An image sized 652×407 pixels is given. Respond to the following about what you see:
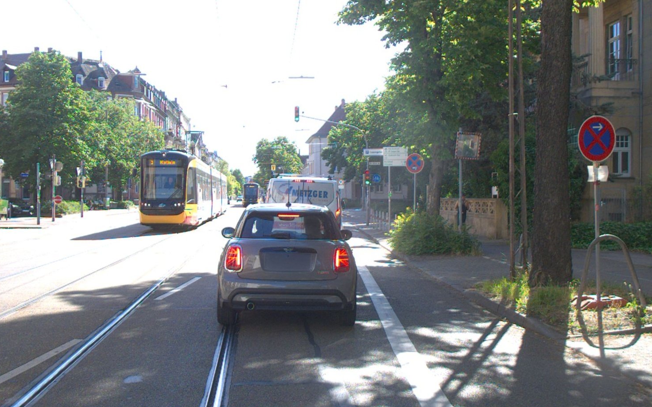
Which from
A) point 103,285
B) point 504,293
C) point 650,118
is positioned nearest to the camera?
point 504,293

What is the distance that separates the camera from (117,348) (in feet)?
23.5

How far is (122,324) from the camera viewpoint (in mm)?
8549

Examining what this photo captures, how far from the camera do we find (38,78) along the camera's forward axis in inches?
2340

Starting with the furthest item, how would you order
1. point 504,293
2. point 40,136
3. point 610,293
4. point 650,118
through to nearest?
1. point 40,136
2. point 650,118
3. point 504,293
4. point 610,293

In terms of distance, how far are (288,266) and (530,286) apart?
4577 mm

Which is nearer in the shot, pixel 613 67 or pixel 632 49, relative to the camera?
pixel 632 49

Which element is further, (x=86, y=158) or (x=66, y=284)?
(x=86, y=158)

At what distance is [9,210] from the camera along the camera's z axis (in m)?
52.7

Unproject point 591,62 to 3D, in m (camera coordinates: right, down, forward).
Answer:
(10.15, -5.17, 27.74)

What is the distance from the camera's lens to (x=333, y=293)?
27.0 ft

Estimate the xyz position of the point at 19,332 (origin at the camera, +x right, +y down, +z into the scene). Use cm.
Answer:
(-347, 140, 799)

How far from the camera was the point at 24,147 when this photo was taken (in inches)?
2322

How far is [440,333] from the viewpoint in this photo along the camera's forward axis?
860 cm

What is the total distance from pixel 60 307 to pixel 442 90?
14.0 meters

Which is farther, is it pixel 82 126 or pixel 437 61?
pixel 82 126

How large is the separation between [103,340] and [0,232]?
29219 mm

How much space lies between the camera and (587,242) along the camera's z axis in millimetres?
21564

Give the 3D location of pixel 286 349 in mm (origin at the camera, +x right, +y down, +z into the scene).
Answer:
(-438, 1554, 8004)

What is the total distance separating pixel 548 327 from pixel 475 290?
2945 mm

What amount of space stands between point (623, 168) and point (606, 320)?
25.2m

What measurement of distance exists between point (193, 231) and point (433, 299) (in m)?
21.0

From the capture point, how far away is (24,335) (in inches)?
311
